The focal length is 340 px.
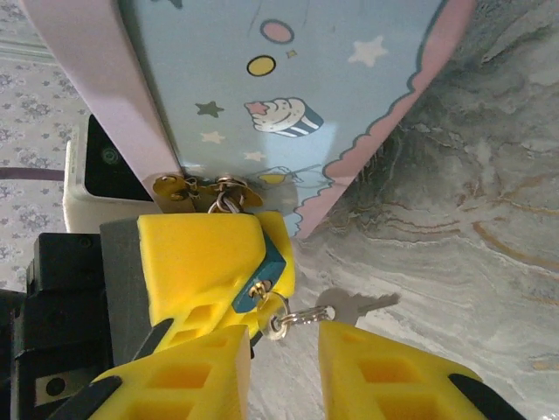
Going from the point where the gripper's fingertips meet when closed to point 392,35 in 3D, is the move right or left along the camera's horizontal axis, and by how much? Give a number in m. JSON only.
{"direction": "right", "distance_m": 0.018}

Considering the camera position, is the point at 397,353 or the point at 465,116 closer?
the point at 397,353

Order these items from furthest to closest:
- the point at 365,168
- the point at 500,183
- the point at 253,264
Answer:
the point at 365,168 → the point at 500,183 → the point at 253,264

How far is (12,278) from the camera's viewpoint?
24.18 inches

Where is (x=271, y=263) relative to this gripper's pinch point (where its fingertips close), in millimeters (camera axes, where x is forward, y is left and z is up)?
(7, 4, 20)

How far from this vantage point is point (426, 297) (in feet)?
0.50

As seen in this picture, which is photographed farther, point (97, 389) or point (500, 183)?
point (500, 183)

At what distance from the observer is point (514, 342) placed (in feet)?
0.38

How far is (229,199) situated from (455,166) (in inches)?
3.60

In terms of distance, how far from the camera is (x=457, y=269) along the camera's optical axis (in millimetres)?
137

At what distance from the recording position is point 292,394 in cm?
28.8

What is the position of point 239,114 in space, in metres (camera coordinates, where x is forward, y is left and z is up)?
(0.078, 0.009, 0.022)

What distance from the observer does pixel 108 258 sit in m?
0.12

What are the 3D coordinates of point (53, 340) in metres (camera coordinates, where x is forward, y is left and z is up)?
(0.113, 0.076, -0.044)

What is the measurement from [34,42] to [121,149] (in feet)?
2.66

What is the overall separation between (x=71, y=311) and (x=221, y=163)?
8.0 cm

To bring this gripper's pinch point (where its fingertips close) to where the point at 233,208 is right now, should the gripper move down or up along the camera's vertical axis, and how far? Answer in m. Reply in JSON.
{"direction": "up", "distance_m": 0.036}

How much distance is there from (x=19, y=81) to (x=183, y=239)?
81.0cm

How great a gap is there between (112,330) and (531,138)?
0.15 m

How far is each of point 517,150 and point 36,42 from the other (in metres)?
0.87

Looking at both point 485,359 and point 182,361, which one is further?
point 485,359

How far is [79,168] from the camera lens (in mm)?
146

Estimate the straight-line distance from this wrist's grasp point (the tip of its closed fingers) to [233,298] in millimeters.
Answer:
20

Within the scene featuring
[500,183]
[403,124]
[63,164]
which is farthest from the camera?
[63,164]

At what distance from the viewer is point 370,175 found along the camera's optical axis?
184mm

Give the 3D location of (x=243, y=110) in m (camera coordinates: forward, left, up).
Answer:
(0.076, 0.009, 0.022)

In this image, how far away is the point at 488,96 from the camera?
4.82 inches
